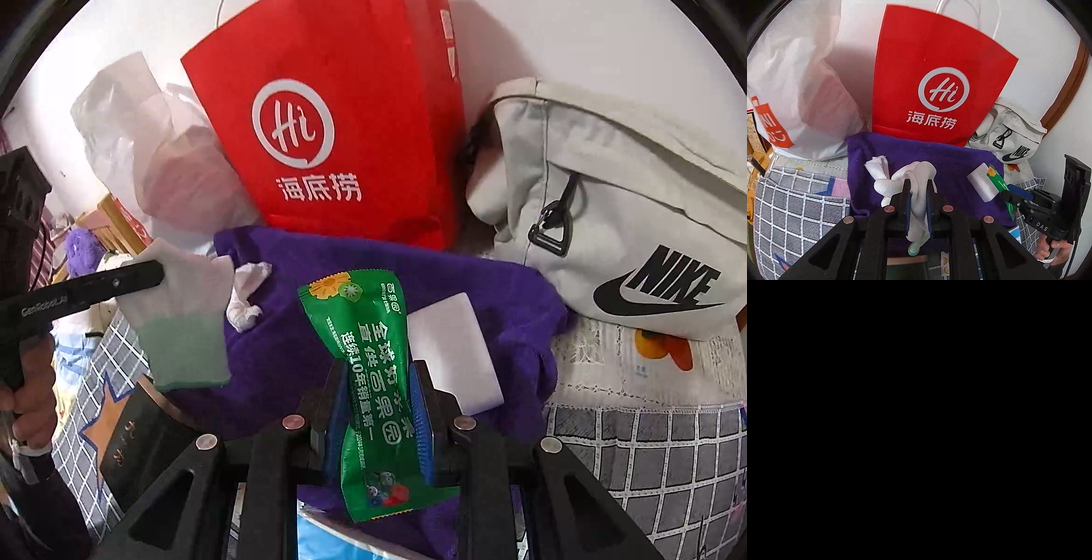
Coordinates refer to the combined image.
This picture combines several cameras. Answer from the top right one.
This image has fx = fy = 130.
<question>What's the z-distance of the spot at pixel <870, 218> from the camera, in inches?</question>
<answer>It's about 2.6 in away.</answer>
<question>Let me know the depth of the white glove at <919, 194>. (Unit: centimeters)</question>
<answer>I'd estimate 10.7 cm.</answer>
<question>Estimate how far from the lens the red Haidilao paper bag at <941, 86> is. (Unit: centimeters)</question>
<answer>Somewhere near 18.9 cm.</answer>
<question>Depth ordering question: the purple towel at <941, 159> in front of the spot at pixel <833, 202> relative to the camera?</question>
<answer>no</answer>
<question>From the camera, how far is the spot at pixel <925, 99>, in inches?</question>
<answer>8.2 in, roughly.</answer>
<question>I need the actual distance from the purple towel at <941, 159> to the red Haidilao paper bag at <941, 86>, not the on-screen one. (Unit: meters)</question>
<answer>It comes to 0.166 m.</answer>
